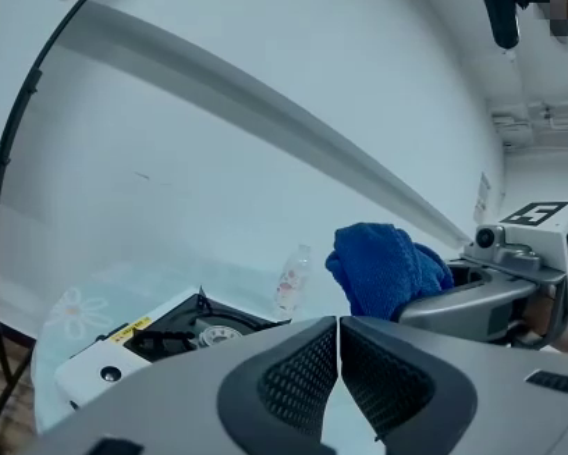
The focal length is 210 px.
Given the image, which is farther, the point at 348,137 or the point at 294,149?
the point at 294,149

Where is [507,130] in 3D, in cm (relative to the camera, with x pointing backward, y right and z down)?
(-151.5, 269.4, -122.4)

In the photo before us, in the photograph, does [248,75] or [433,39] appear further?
[433,39]

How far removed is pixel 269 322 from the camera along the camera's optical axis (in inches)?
16.15

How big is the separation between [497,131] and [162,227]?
3469 mm

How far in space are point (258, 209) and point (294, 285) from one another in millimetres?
466

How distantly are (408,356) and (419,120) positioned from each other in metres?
1.45

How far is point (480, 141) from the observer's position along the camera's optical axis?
1440 millimetres

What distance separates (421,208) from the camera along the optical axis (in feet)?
4.48

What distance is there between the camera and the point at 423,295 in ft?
0.32

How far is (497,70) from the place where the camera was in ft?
3.32

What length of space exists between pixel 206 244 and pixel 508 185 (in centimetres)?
350.4

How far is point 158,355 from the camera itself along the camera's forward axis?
238 mm

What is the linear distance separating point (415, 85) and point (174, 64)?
4.318ft

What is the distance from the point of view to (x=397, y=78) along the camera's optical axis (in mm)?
916

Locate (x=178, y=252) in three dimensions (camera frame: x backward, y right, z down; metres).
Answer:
(-0.882, -0.446, 0.107)

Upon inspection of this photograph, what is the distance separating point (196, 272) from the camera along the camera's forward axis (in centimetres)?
74.7

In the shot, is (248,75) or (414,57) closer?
(248,75)

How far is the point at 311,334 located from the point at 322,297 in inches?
45.43

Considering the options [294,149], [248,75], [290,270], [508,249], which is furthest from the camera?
[294,149]

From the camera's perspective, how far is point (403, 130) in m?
0.99

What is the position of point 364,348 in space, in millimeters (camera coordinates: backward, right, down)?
(-80, 33, 54)

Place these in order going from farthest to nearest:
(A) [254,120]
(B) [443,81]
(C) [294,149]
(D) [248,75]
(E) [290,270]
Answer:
(B) [443,81], (C) [294,149], (A) [254,120], (D) [248,75], (E) [290,270]
